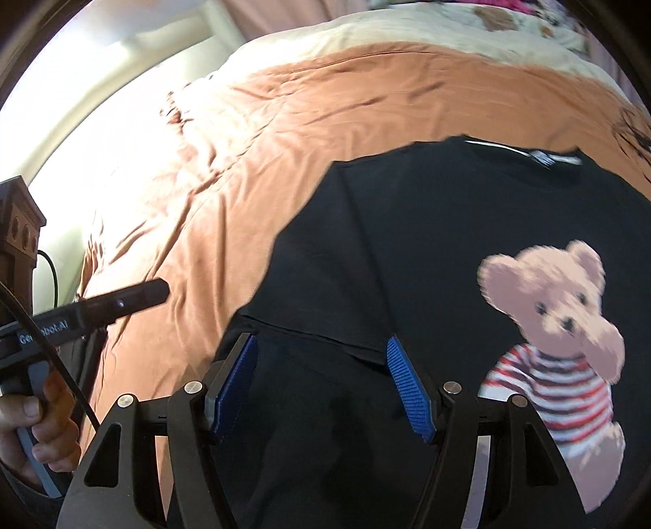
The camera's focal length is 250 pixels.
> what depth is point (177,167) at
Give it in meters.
0.520 meters.
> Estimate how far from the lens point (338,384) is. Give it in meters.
It's 0.190 meters away.
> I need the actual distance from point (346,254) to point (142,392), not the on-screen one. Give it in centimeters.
About 38.7 centimeters apart.
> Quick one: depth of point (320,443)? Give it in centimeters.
I'd say 16.8 centimeters.
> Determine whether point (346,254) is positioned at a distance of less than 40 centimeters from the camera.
yes
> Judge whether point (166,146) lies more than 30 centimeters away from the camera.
yes
